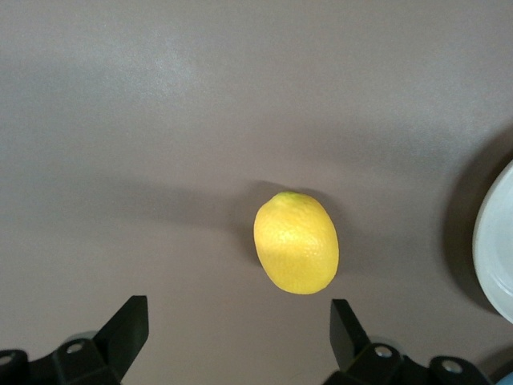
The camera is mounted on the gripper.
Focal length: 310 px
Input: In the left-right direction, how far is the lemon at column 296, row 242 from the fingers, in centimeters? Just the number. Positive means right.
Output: 3.6
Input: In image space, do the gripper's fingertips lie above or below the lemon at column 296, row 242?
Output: below
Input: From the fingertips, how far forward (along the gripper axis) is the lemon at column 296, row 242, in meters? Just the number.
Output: 0.054
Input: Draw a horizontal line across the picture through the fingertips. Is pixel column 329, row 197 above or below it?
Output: above
